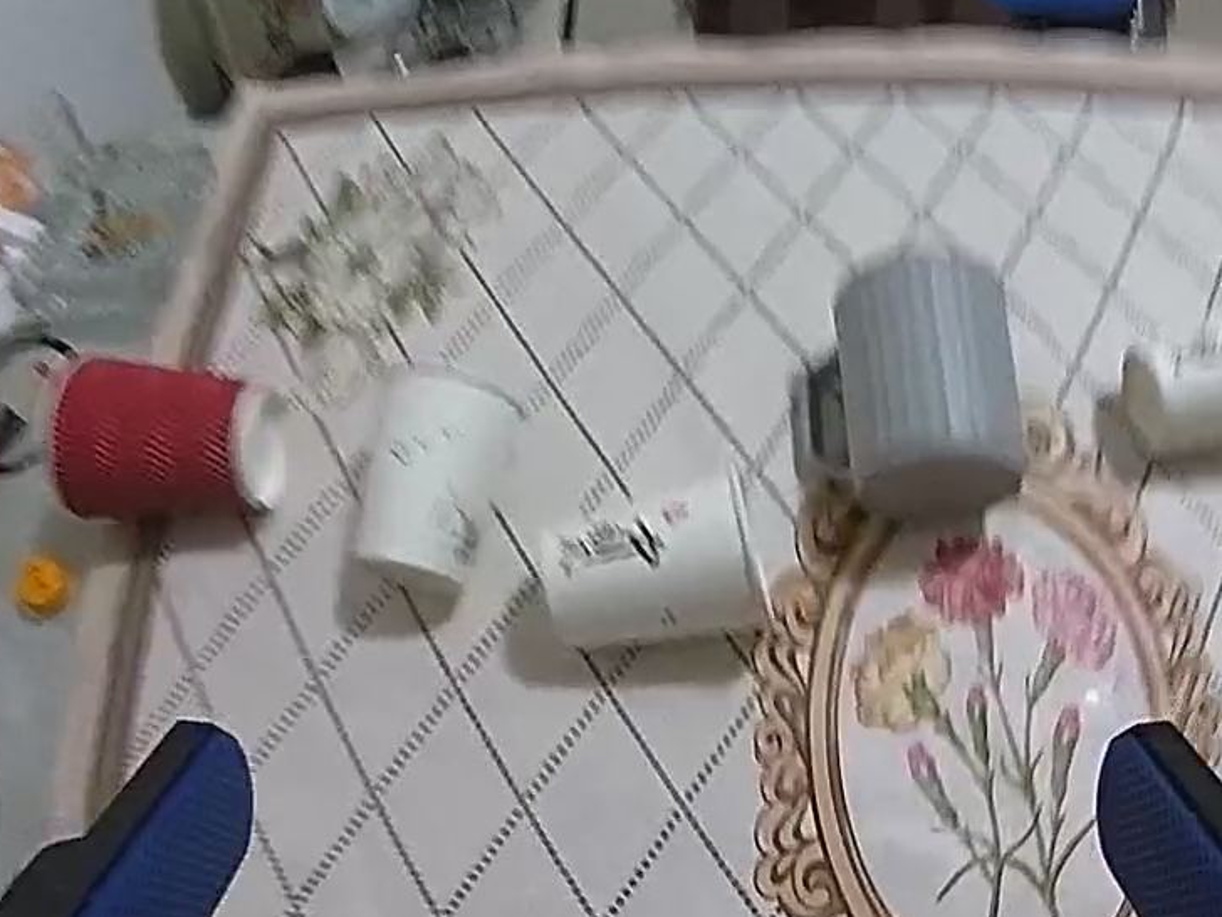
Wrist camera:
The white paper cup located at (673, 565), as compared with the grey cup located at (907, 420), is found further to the left in the image.
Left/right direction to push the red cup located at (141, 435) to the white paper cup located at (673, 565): right.
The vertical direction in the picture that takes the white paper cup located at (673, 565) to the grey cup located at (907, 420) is up.
